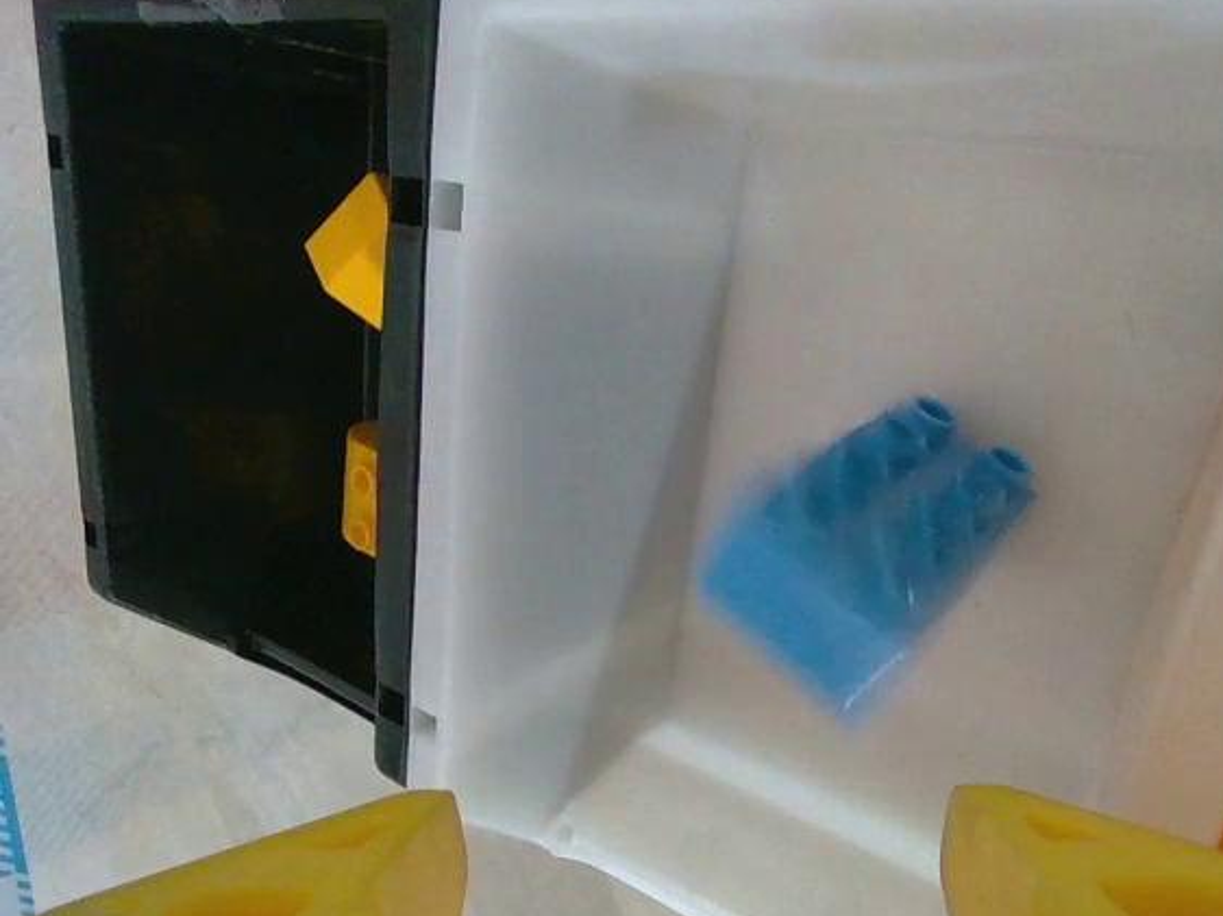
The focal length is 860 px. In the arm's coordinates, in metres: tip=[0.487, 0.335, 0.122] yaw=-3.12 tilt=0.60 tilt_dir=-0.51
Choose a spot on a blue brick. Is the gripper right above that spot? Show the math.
Blue brick: pixel (849, 551)
Where the gripper would land: (945, 605)
Offset right in the picture: about 0.000 m
Offset up in the picture: about 0.023 m
Picture right, in the arm's axes = (cos(yaw), sin(yaw)) = (cos(-3.12), sin(-3.12)) = (-1.000, -0.022)
Picture up, in the arm's axes = (-sin(yaw), cos(yaw)) = (0.022, -1.000)
Move = offset right * picture right + offset up * picture up = 0.000 * (-1.000, -0.022) + 0.023 * (0.022, -1.000) = (0.001, -0.023) m
Target = tip + move = (0.487, 0.335) + (0.001, -0.023) = (0.488, 0.312) m
Length of the move = sqrt(0.001^2 + (-0.023)^2) = 0.023 m
Lined up (within 0.02 m)? 0.023 >= 0.02, so no
